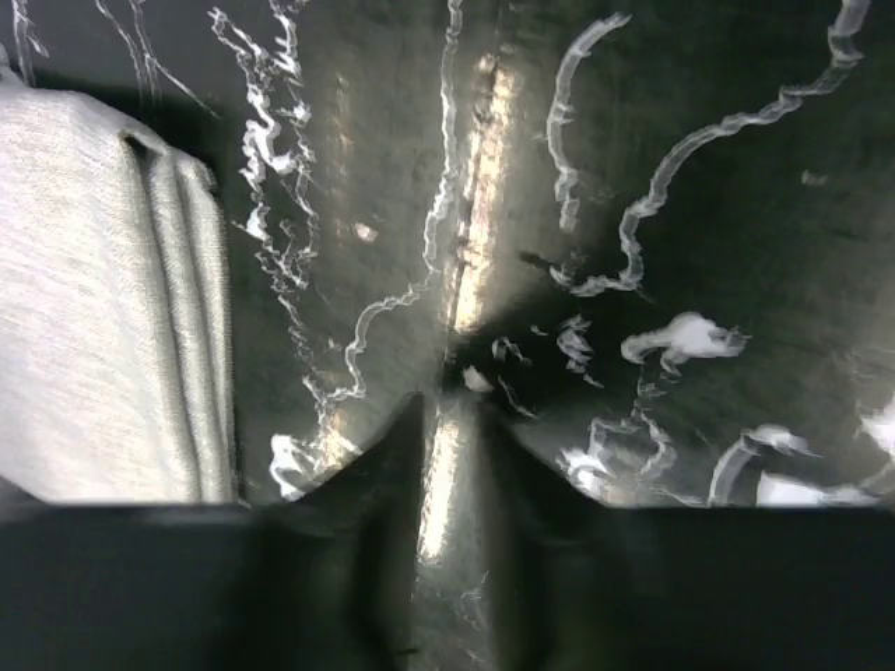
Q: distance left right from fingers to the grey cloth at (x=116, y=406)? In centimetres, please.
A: 14.1 cm left, more or less.
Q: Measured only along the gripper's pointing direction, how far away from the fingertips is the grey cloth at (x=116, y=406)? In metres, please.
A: Around 0.047 m to go.
